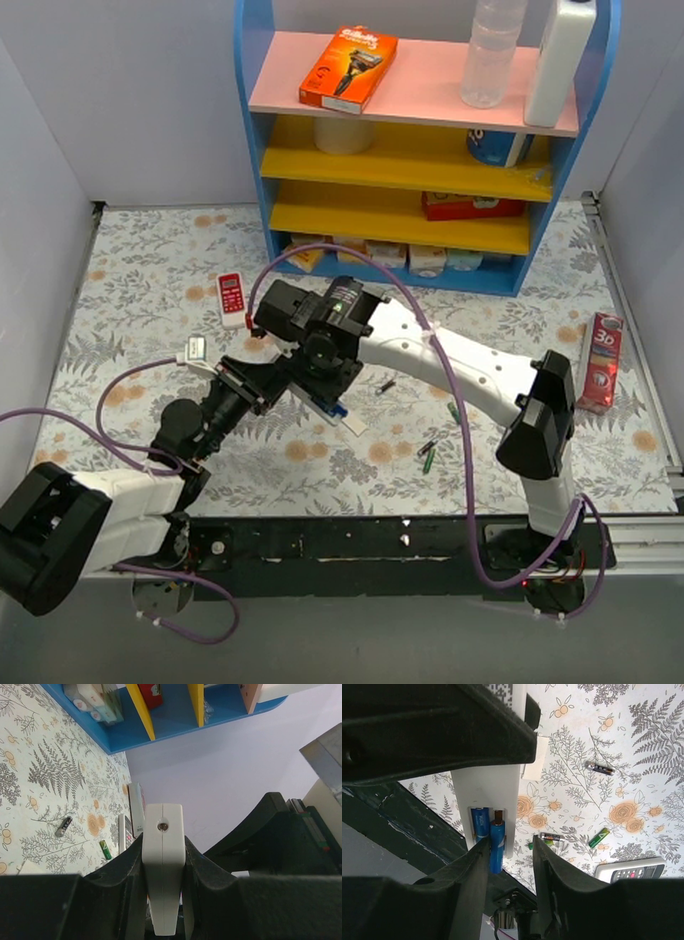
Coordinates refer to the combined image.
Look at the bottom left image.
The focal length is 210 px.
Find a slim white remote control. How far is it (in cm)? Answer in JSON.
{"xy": [163, 865], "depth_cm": 9.9}
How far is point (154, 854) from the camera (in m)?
0.098
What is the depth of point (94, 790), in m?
0.460
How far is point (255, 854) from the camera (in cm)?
18.8
